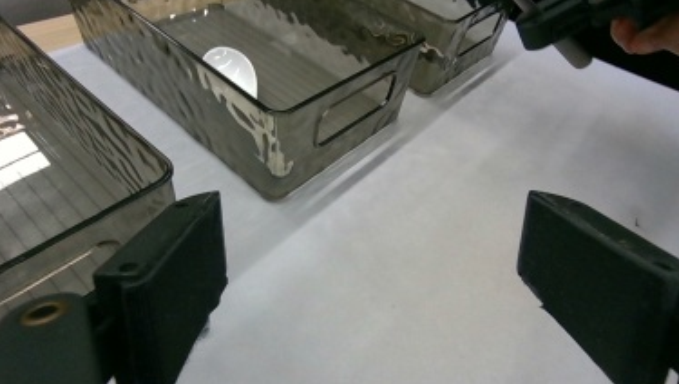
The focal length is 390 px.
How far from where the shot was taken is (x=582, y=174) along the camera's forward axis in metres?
0.329

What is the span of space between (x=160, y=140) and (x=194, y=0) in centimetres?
20.6

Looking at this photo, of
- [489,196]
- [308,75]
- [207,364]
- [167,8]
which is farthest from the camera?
[167,8]

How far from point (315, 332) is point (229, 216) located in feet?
0.302

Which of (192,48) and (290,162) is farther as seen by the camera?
(192,48)

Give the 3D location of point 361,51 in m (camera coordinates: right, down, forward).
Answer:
(0.019, -0.121, 0.335)

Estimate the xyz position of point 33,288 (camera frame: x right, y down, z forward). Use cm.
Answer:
(-11.4, 3.6, 14.6)

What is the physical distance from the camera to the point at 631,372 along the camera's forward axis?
2.70 inches

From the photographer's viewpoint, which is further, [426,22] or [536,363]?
[426,22]

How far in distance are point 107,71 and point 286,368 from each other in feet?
0.947

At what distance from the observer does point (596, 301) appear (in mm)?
75

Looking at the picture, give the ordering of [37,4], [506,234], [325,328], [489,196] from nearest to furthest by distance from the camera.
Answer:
[325,328] → [506,234] → [489,196] → [37,4]

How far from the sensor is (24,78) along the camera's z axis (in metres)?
0.275

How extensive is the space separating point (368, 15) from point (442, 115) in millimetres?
110

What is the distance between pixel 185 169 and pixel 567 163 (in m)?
0.310

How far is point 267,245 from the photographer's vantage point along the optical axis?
0.241m

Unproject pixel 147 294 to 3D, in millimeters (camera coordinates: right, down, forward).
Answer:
(-31, 16, 63)

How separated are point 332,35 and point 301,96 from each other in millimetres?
63

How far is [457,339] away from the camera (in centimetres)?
21.9

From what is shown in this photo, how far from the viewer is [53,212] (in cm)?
23.2

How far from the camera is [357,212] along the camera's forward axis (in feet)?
0.880

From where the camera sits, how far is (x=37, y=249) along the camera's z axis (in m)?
0.139

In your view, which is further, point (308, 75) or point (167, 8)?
point (167, 8)
